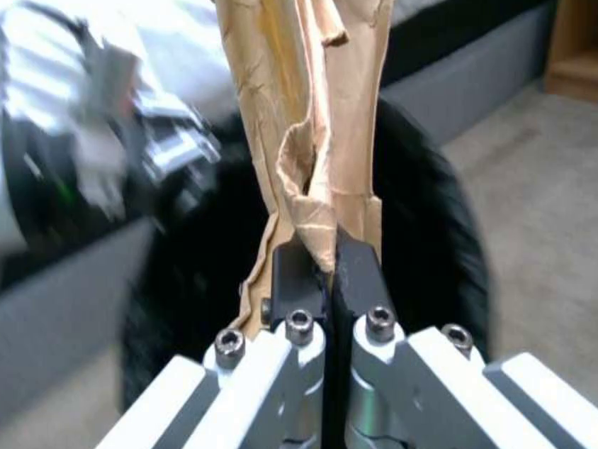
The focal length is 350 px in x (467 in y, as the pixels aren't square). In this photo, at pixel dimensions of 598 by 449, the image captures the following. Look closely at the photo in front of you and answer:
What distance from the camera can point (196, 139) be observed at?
277mm

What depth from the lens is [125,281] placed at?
73.1 cm

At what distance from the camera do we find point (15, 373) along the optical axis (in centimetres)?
68.4

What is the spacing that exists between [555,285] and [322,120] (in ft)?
2.442

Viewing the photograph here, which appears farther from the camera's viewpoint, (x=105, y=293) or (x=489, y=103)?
(x=489, y=103)

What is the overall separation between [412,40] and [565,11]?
523mm

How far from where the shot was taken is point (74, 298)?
702 millimetres

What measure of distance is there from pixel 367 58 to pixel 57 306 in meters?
0.782

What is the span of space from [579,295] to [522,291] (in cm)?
8.9

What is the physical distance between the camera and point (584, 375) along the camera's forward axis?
1.817 ft

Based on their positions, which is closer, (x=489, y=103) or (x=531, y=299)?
(x=531, y=299)

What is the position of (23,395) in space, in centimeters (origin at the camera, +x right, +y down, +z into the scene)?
(-59.1, 27.5, 70.3)

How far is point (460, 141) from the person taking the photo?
1.105 metres

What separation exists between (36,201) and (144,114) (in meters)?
0.086

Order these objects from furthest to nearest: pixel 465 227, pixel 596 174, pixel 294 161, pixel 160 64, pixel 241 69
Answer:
pixel 596 174 → pixel 160 64 → pixel 465 227 → pixel 241 69 → pixel 294 161

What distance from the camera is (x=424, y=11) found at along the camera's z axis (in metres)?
0.894

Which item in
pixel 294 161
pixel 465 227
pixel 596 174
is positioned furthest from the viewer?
pixel 596 174

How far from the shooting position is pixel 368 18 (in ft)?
0.497

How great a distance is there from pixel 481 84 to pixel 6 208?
3.866 feet

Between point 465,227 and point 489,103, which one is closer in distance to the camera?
point 465,227

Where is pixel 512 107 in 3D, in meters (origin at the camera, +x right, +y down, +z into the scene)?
(0.717, -0.294, 1.192)

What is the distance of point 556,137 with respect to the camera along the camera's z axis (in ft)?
3.336

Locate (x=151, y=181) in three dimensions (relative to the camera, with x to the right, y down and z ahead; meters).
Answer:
(-0.109, -0.023, 0.250)
